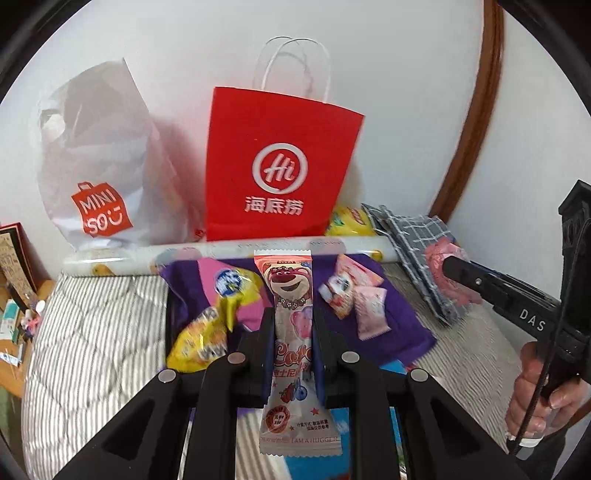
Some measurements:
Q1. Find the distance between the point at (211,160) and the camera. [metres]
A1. ~0.293 metres

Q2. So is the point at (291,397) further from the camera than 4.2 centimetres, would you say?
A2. yes

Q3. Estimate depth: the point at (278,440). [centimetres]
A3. ~7.4 centimetres

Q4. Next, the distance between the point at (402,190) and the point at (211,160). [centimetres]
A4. ~51.9 centimetres

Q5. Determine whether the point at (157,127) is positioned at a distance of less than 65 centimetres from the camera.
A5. yes

